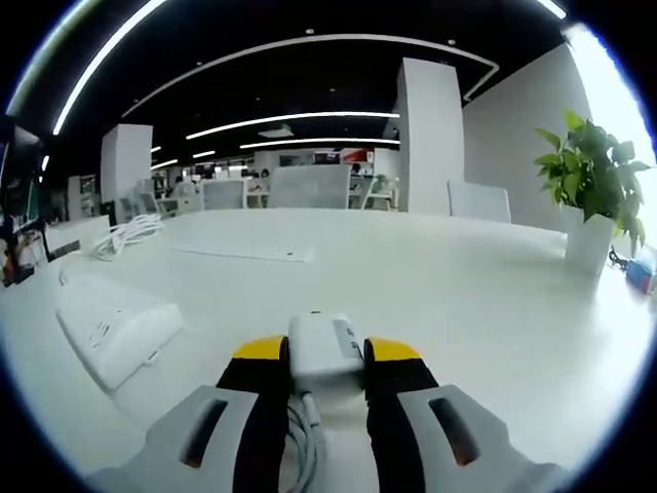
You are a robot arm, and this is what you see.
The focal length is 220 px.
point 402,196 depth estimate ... 2651 mm
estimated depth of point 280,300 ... 201 mm
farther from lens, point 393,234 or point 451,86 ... point 451,86
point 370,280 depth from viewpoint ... 244 mm
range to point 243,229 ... 499 mm
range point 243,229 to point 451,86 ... 3032 mm
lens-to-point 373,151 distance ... 4076 mm
